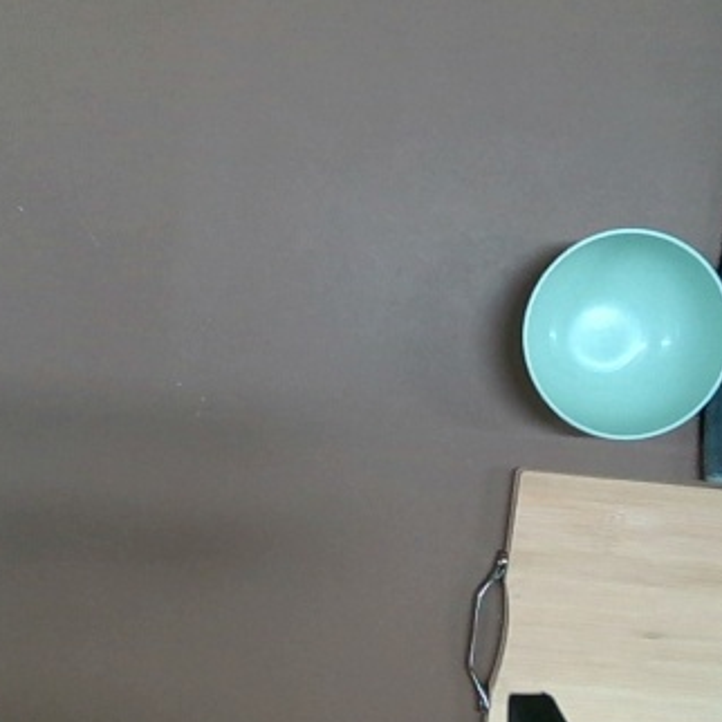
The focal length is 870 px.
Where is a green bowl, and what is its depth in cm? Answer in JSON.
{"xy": [628, 332], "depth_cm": 58.3}
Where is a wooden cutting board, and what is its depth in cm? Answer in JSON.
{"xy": [689, 660], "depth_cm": 59.9}
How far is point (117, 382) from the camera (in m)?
0.603
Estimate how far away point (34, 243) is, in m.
0.597
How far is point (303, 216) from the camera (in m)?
0.592
